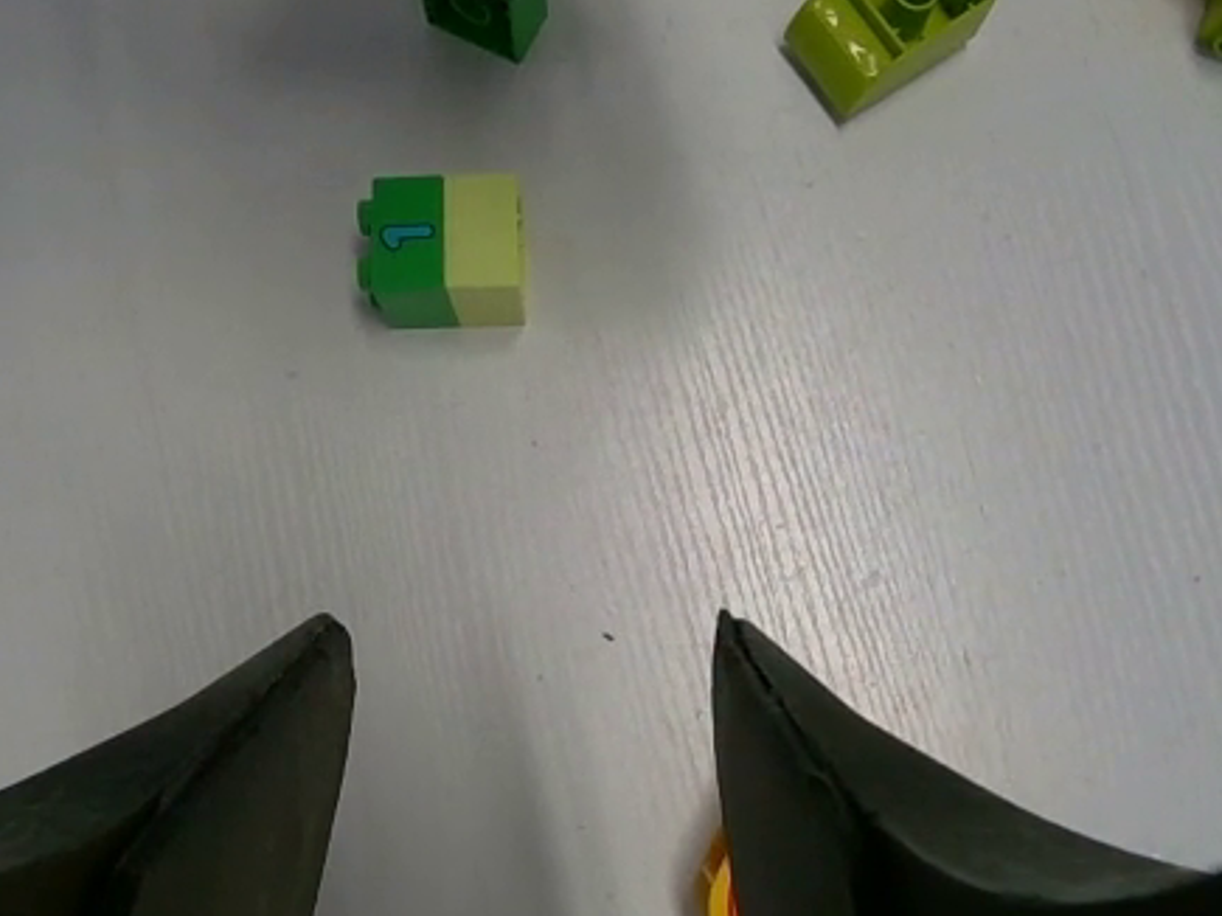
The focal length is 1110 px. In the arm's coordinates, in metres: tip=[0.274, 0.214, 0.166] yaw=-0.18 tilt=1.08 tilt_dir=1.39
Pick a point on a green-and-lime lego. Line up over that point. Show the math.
Green-and-lime lego: at (908, 1)
Going straight down, the gripper lands at: (551, 690)
Offset right in the picture ~ 0.102 m
Offset up in the picture ~ 0.198 m
Picture right, in the arm's axes = (cos(yaw), sin(yaw)) = (cos(-0.18), sin(-0.18)) = (0.984, -0.179)
Picture up, in the arm's axes = (-sin(yaw), cos(yaw)) = (0.179, 0.984)
Move = offset right * picture right + offset up * picture up = 0.102 * (0.984, -0.179) + 0.198 * (0.179, 0.984) = (0.136, 0.177) m
Goal = tip + move = (0.274, 0.214) + (0.136, 0.177) = (0.410, 0.391) m
Distance to move = sqrt(0.136**2 + 0.177**2) = 0.223 m
Already lined up (within 0.02 m)? 0.223 >= 0.02, so no
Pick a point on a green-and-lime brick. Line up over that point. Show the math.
Green-and-lime brick: at (442, 265)
Going straight down, the gripper lands at: (551, 690)
Offset right in the picture ~ -0.029 m
Offset up in the picture ~ 0.108 m
Picture right, in the arm's axes = (cos(yaw), sin(yaw)) = (cos(-0.18), sin(-0.18)) = (0.984, -0.179)
Picture up, in the arm's axes = (-sin(yaw), cos(yaw)) = (0.179, 0.984)
Move = offset right * picture right + offset up * picture up = -0.029 * (0.984, -0.179) + 0.108 * (0.179, 0.984) = (-0.009, 0.111) m
Goal = tip + move = (0.274, 0.214) + (-0.009, 0.111) = (0.265, 0.325) m
Distance to move = sqrt((-0.009)**2 + 0.111**2) = 0.111 m
Already lined up (within 0.02 m)? 0.111 >= 0.02, so no
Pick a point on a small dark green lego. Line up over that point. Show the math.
Small dark green lego: at (498, 26)
Going straight down, the gripper lands at: (551, 690)
Offset right in the picture ~ -0.017 m
Offset up in the picture ~ 0.187 m
Picture right, in the arm's axes = (cos(yaw), sin(yaw)) = (cos(-0.18), sin(-0.18)) = (0.984, -0.179)
Picture up, in the arm's axes = (-sin(yaw), cos(yaw)) = (0.179, 0.984)
Move = offset right * picture right + offset up * picture up = -0.017 * (0.984, -0.179) + 0.187 * (0.179, 0.984) = (0.017, 0.187) m
Goal = tip + move = (0.274, 0.214) + (0.017, 0.187) = (0.291, 0.401) m
Distance to move = sqrt(0.017**2 + 0.187**2) = 0.188 m
Already lined up (within 0.02 m)? 0.188 >= 0.02, so no
